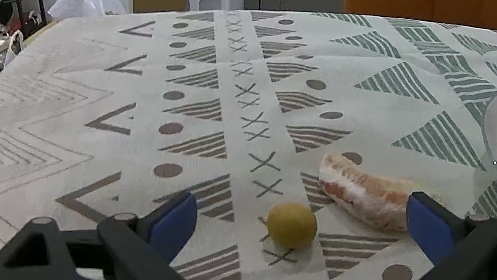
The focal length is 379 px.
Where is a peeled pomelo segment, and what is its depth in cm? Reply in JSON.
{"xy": [369, 198], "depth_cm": 22.0}
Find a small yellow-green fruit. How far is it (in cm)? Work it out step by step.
Pixel: (292, 224)
Opposite edges: (266, 226), (317, 226)
Span in pixels = 317 - 266 = 51 px
True span ~ 2.8 cm
Depth = focal length * true span / span in pixels = 379 * 2.8 / 51 = 20.8 cm
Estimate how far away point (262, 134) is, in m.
0.274
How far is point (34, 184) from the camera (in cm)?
20.5
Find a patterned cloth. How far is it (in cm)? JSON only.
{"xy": [206, 99], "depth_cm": 30.8}
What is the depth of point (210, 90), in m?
0.320
